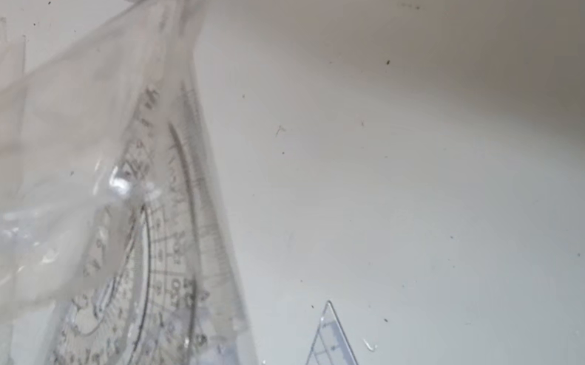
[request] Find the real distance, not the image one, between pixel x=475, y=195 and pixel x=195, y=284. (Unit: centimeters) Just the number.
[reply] 14.1
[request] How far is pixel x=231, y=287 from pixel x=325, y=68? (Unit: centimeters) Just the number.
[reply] 12.0
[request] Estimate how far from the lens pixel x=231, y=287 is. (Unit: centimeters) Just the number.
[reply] 27.1
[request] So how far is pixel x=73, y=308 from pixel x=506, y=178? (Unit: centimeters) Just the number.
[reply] 23.2
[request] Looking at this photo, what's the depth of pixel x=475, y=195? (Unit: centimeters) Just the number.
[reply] 25.2
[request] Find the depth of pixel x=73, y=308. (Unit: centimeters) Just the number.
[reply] 27.7
